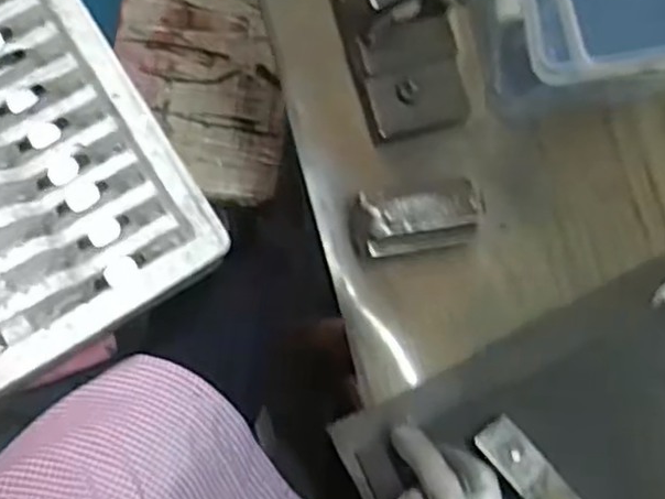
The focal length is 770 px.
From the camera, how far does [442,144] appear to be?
0.54 meters

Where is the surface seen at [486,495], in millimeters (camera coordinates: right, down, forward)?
(83, 140, 451)

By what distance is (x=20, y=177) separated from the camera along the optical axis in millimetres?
637

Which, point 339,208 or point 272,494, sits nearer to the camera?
point 339,208

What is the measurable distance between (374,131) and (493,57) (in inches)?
4.14

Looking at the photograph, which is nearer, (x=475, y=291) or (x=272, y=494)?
(x=475, y=291)

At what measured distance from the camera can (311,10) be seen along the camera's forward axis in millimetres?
546

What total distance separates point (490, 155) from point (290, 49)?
153mm

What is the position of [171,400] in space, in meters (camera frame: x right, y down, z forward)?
(-0.127, 0.118, 0.584)

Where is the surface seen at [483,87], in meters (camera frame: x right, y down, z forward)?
(0.097, -0.108, 0.564)

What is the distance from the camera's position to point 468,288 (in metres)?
0.52

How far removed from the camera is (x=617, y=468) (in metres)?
0.52

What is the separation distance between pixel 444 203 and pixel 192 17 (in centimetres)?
59.2

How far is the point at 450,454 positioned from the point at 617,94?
0.873 feet

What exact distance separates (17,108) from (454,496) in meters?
0.49

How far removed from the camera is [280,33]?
53.6 cm

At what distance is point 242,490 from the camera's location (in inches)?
24.51

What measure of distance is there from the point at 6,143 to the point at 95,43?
11.6cm

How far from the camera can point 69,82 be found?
2.244ft

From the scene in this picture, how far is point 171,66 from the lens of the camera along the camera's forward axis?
0.94 meters
